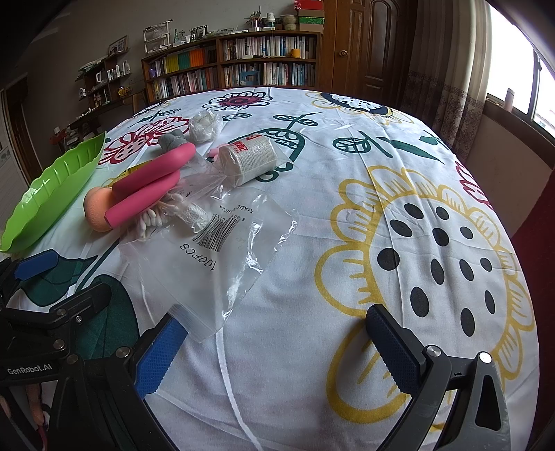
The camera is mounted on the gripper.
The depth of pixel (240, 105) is 34.3 cm.
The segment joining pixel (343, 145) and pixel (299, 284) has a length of 19.4 cm.
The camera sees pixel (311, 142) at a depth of 23.3 cm.
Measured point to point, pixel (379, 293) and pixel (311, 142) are 19.1 cm apart.
